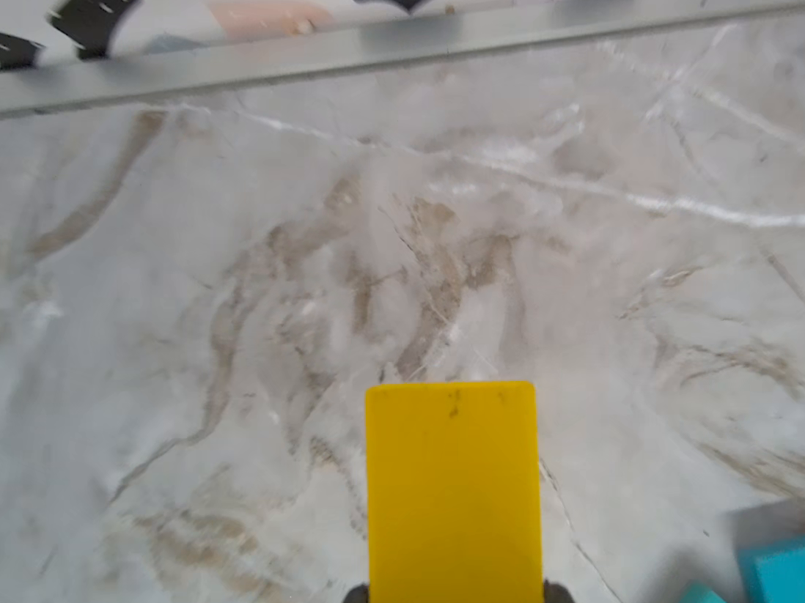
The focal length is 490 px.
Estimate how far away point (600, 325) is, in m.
0.21
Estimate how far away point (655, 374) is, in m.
0.21
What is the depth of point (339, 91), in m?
0.24
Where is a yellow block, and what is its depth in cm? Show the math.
Location: (451, 438)
Edges: (369, 571), (541, 567)
Apparent span = sqrt((541 - 369)**2 + (571 - 567)**2) = 172 px
Physical span ~ 2.8 cm
Depth = focal length * physical span / apparent span = 490 * 2.8 / 172 = 8.0 cm
